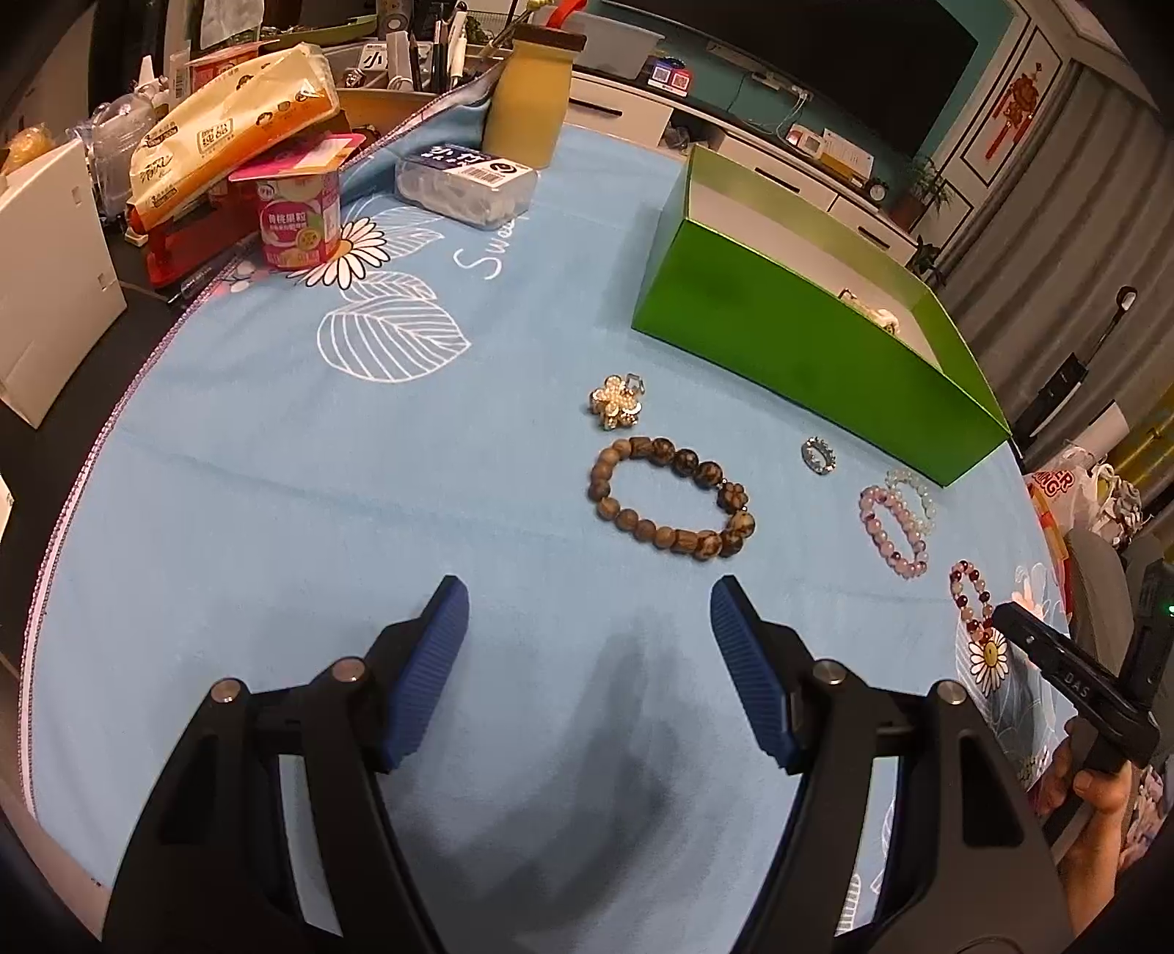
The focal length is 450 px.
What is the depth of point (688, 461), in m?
0.190
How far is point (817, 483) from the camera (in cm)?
22.0
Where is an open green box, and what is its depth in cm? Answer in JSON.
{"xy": [800, 331], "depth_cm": 21.1}
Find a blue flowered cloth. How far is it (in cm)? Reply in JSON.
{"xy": [294, 456], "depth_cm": 14.4}
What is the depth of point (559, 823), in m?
0.106
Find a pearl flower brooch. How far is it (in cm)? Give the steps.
Location: (618, 402)
Endpoints: (615, 375), (619, 428)
Span in the image = sqrt((619 - 615)^2 + (428 - 375)^2) = 53 px
Actual span: about 2.3 cm
Depth = focal length * actual span / span in the image = 450 * 2.3 / 53 = 19.5 cm
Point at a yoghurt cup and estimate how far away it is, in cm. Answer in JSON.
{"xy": [299, 213], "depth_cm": 17.0}
